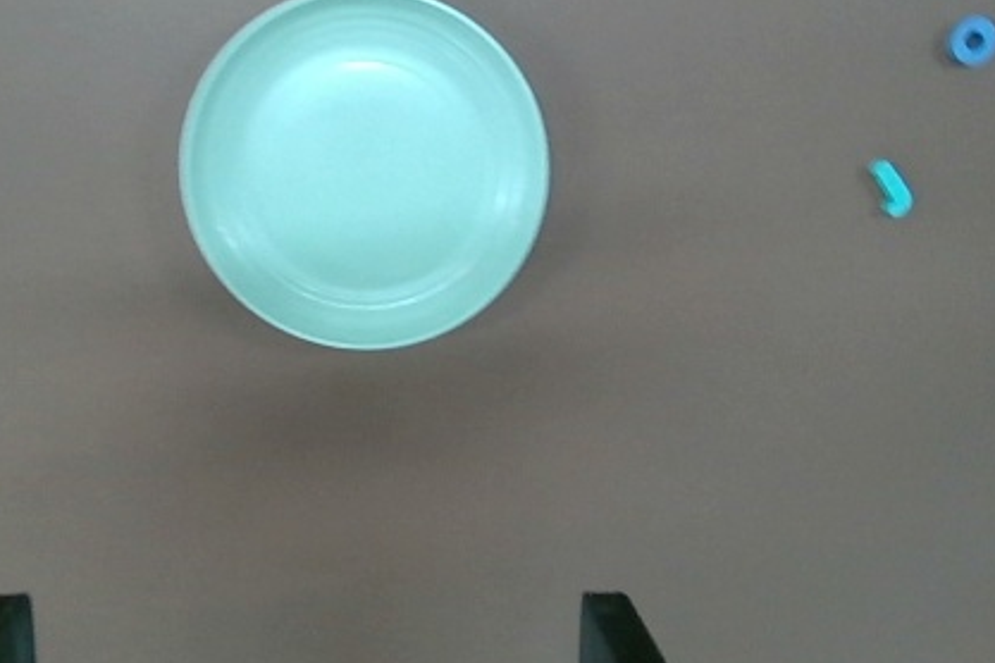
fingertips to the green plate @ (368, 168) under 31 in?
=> Yes.
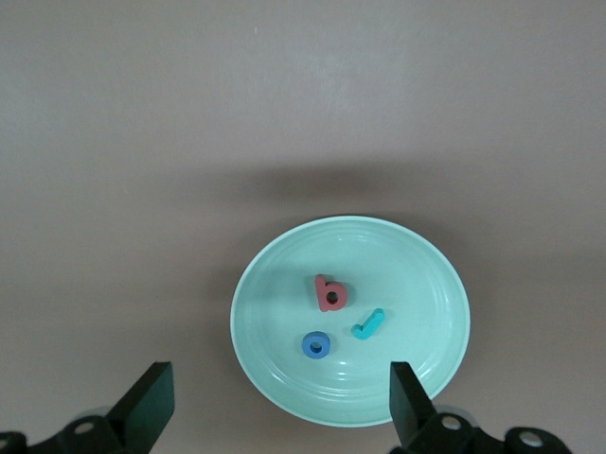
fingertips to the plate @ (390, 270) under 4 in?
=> No.
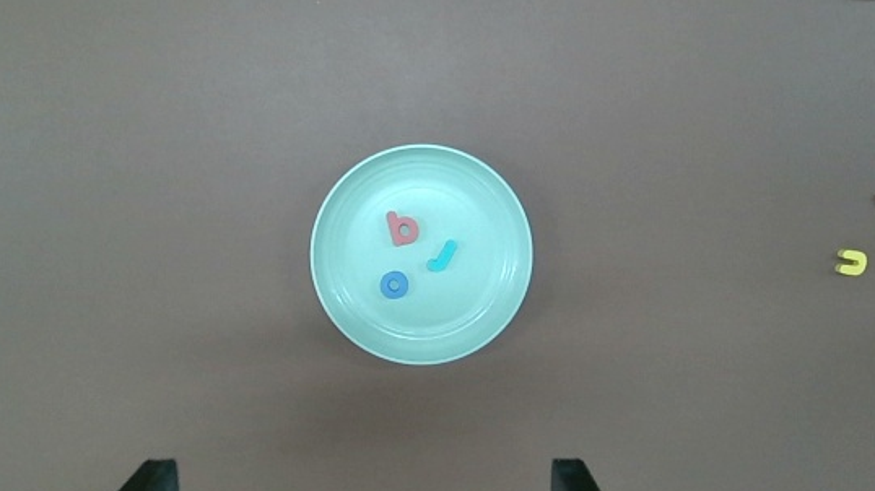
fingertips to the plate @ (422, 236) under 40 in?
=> Yes.
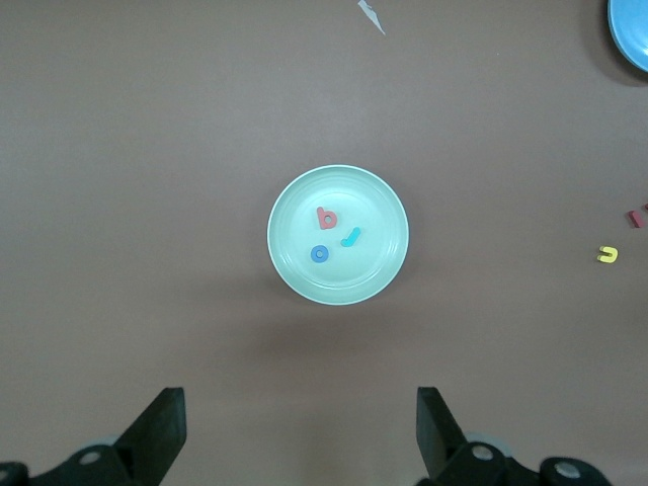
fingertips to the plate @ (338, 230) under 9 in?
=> No.
